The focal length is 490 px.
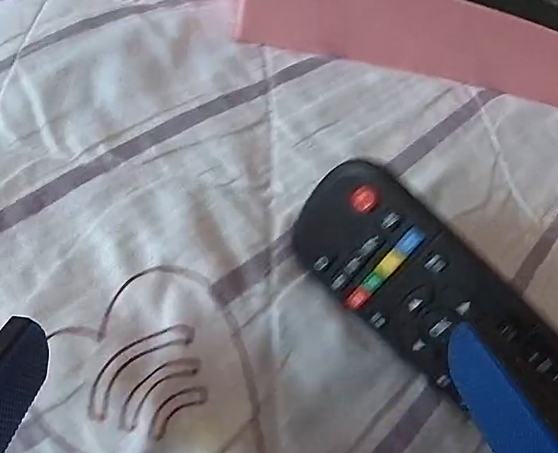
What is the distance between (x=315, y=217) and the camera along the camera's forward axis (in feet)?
0.473

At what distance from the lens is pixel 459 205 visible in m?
0.185

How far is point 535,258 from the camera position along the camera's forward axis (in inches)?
7.15

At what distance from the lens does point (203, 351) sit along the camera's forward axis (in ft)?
0.436

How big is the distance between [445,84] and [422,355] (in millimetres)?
146

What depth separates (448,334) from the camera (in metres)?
0.132

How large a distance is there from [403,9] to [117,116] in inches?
5.21

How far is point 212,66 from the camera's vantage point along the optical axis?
0.635 feet

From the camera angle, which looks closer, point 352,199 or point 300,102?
point 352,199

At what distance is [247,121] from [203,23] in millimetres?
64

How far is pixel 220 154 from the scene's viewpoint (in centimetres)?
17.0

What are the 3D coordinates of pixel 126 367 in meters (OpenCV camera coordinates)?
(-0.041, 0.039, 0.125)

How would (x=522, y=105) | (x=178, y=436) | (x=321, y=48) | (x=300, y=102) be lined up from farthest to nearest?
1. (x=522, y=105)
2. (x=321, y=48)
3. (x=300, y=102)
4. (x=178, y=436)

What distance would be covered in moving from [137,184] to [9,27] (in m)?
0.110

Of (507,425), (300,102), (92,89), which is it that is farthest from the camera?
(300,102)

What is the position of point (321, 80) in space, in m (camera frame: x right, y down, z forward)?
(0.019, -0.063, 0.205)

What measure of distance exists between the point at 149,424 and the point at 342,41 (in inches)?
7.03

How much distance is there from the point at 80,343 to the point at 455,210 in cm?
14.2

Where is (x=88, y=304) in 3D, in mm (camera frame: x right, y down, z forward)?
(-54, 23, 131)

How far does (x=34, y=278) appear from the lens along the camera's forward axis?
131 mm

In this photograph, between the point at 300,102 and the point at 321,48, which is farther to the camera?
the point at 321,48

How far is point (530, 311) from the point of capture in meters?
0.122

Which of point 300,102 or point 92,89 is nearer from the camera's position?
point 92,89
